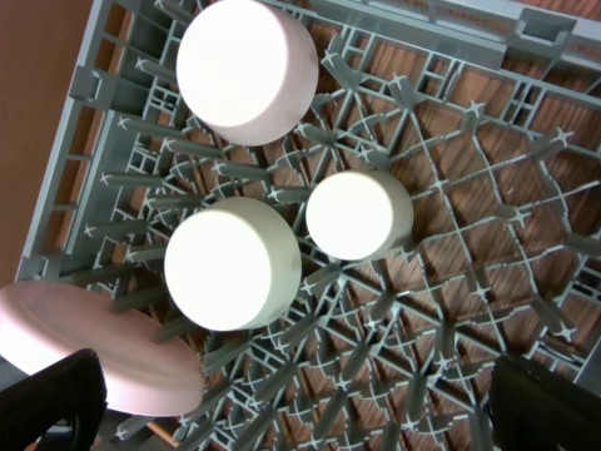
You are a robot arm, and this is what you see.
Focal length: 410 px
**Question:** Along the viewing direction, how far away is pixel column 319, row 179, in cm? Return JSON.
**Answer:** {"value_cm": 37.8}

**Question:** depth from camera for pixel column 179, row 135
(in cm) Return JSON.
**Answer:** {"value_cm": 41.0}

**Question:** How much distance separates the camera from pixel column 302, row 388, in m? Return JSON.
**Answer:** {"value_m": 0.402}

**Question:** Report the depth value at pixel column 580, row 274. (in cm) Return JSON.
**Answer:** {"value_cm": 31.0}

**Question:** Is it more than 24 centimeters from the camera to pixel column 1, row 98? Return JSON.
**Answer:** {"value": true}

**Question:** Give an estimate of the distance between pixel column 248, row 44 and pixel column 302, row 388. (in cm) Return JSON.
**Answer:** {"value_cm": 31.6}

